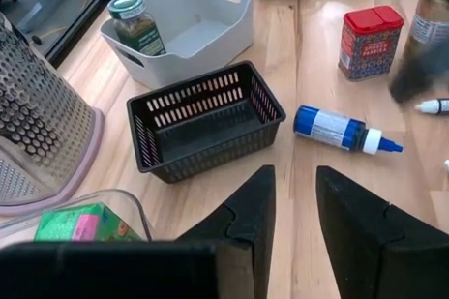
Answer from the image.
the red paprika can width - 7.3 cm
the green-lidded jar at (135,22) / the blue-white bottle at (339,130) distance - 29.7 cm
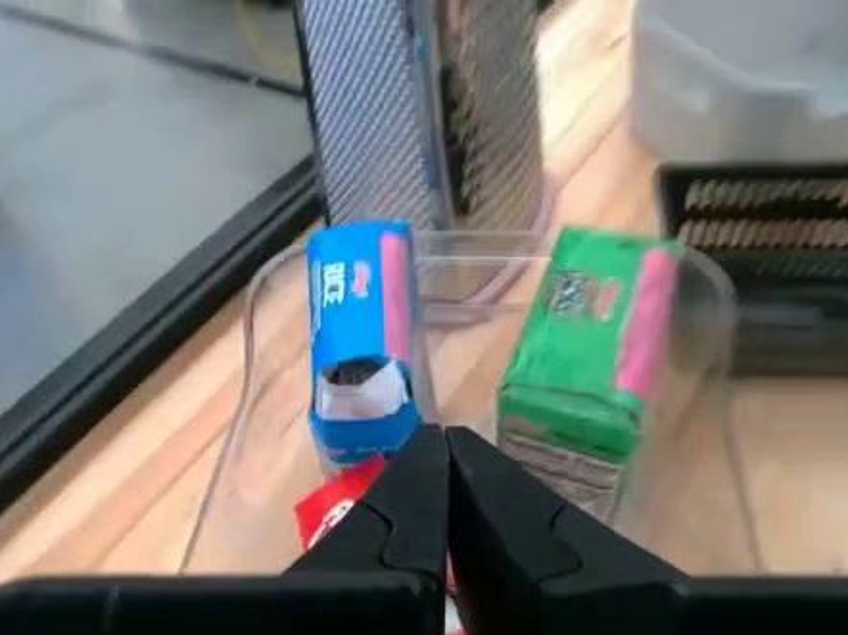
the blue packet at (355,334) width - 3.0 cm
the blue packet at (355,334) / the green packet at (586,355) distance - 6.3 cm
